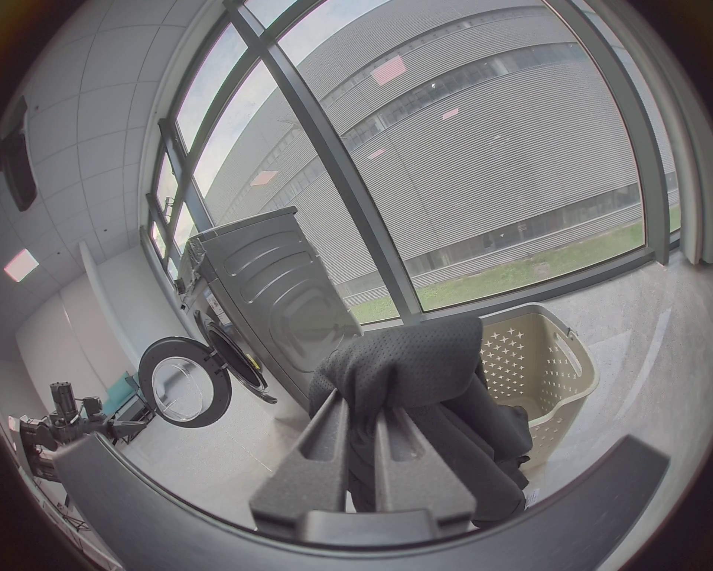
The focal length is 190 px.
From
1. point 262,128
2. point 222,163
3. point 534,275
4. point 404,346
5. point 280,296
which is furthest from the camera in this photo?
point 222,163

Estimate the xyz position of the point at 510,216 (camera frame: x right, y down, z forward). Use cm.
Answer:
(69.0, -31.0, 69.7)

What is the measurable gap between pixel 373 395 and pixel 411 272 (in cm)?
102.2

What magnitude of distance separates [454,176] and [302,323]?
86.1 centimetres

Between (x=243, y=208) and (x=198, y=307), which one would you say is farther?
(x=243, y=208)

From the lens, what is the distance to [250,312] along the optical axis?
17.83 inches

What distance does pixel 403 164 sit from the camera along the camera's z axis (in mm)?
793

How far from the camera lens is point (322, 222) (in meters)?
1.085

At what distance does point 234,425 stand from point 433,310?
1455 millimetres

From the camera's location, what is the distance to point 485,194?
707 mm

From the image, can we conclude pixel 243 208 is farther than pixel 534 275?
Yes

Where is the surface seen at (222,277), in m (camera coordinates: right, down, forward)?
(-0.330, -0.020, 0.414)

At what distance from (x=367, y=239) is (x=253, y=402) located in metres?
1.299

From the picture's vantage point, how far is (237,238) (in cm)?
46.8

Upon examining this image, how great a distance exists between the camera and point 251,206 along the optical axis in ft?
4.181

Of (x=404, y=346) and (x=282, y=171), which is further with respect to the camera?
(x=282, y=171)

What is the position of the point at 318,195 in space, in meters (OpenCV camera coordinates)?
(-0.217, -0.501, 1.005)

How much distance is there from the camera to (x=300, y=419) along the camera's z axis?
23.39 inches

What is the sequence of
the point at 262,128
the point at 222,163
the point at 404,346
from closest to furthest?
the point at 404,346
the point at 262,128
the point at 222,163

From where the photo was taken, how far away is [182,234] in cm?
203.4

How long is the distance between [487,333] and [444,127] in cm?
83.4

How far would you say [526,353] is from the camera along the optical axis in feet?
1.219

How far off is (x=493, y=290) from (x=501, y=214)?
39.4cm
